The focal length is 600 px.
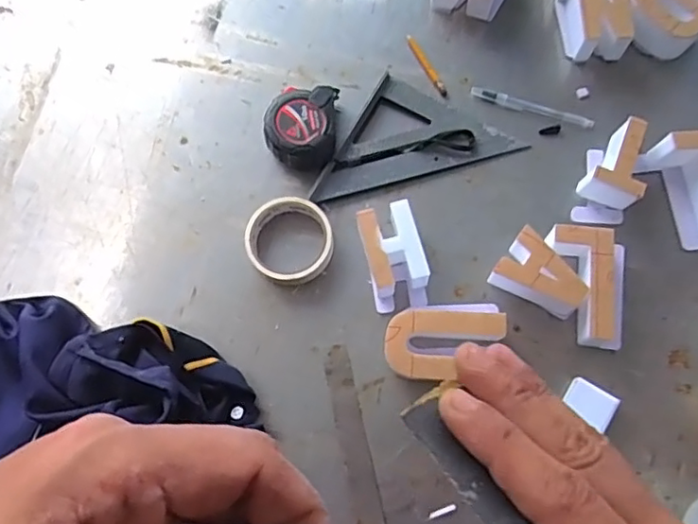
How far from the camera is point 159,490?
0.465 feet

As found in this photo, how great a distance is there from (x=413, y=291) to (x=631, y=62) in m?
0.380

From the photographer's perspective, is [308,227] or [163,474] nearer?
[163,474]

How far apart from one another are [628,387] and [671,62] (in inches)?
14.99

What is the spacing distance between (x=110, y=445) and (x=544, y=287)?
0.503 m

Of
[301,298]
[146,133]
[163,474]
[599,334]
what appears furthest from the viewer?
[146,133]

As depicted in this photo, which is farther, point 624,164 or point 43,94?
point 43,94

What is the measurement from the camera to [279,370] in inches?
23.91

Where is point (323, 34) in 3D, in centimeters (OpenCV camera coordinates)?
(-3.1, -27.7, 72.6)

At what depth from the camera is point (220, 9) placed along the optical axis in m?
0.742

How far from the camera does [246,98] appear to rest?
2.324ft

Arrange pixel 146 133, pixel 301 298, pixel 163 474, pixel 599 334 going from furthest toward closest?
pixel 146 133, pixel 301 298, pixel 599 334, pixel 163 474

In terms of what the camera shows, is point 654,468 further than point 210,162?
No

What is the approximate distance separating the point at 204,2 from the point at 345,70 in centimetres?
20.5

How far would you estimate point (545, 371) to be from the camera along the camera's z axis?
1.943 ft

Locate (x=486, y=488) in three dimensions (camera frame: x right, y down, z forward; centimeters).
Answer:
(4.3, 7.1, 18.8)

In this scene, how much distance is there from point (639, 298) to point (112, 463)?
590 mm

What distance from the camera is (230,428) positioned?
0.503 feet

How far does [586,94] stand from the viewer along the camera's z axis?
67.9cm

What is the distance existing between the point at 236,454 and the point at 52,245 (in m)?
0.600

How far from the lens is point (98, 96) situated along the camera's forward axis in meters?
0.714

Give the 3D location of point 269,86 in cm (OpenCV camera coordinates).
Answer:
(-9.5, -20.9, 71.2)

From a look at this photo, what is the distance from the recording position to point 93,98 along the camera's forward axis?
2.343ft
